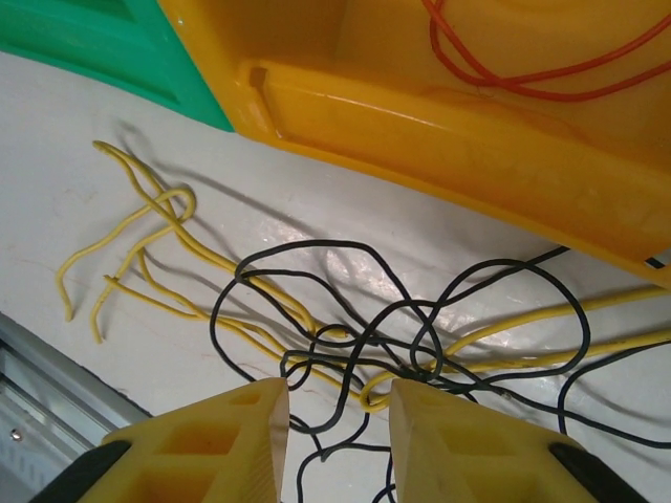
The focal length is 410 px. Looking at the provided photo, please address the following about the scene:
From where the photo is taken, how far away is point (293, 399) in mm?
178

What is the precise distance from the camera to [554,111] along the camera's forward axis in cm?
10.7

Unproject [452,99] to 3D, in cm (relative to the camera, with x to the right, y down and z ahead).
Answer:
(2.4, -3.1, 8.2)

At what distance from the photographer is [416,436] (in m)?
0.067

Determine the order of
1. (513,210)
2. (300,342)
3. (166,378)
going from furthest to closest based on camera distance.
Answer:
1. (166,378)
2. (300,342)
3. (513,210)

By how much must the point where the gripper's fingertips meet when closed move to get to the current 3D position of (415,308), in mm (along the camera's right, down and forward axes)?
(27, -14, 48)

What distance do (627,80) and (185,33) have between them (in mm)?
103

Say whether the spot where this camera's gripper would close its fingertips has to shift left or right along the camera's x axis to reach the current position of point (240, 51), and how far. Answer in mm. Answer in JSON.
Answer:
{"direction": "left", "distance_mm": 21}

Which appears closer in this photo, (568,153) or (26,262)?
(568,153)

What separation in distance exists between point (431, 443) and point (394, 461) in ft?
0.095

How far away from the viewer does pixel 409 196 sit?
0.134 metres

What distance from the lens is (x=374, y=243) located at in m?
0.143

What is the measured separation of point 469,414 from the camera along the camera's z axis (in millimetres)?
73

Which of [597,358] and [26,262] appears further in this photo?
[26,262]

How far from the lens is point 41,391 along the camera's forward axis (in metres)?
0.268

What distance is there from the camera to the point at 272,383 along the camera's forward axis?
0.086m

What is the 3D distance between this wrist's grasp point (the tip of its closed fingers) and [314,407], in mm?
87

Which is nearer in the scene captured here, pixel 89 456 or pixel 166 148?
pixel 89 456

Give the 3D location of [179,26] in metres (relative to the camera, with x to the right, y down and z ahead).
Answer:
(-0.031, -0.045, 0.082)

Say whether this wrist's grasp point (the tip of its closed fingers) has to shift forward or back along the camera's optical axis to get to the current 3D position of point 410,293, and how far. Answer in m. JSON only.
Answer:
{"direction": "forward", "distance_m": 0.049}

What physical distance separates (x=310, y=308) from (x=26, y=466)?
291 mm

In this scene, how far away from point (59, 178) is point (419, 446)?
0.700ft

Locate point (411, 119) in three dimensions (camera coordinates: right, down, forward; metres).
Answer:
(0.016, -0.027, 0.083)

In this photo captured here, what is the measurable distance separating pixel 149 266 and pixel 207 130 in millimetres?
73

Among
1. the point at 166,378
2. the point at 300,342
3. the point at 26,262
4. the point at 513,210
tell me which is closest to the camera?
the point at 513,210

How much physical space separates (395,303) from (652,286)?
0.074 meters

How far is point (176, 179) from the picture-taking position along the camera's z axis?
0.172 meters
